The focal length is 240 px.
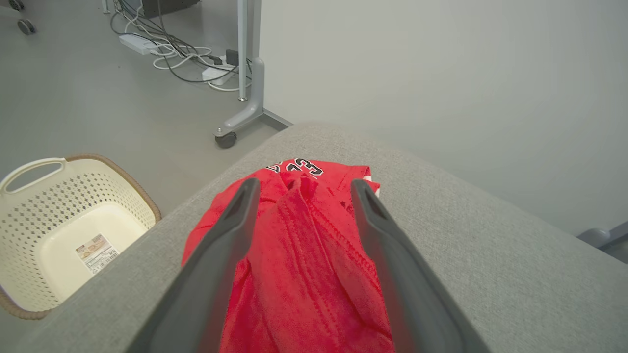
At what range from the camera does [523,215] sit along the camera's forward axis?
0.967 feet

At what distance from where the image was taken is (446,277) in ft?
0.692

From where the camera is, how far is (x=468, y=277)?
215 millimetres

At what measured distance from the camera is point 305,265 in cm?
13.1

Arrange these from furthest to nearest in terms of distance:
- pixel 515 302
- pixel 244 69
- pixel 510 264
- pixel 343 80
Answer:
pixel 244 69 > pixel 343 80 > pixel 510 264 > pixel 515 302

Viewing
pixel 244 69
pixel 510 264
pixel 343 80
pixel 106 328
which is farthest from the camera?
pixel 244 69

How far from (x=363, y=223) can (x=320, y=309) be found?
6.5cm

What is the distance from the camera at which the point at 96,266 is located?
493 millimetres

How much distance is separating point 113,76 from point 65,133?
0.386 m

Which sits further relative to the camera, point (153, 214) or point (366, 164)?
point (153, 214)

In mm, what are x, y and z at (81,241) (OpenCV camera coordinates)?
(-525, 160, 522)

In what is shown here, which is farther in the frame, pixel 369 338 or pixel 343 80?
pixel 343 80

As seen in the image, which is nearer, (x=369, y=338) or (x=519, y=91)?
(x=369, y=338)

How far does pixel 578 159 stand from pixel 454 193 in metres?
0.374

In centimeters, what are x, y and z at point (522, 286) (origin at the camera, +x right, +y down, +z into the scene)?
(19.5, 10.8, 21.6)

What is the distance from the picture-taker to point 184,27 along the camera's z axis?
143.6cm

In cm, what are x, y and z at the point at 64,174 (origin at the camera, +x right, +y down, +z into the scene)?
(-54.3, 0.6, 50.1)

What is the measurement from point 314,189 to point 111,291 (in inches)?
7.29

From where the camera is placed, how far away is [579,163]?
44.9 centimetres

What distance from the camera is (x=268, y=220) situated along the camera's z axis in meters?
0.149

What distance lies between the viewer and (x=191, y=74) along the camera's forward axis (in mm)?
1107

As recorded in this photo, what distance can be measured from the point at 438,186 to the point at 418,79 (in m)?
0.323

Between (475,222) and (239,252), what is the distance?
282 mm
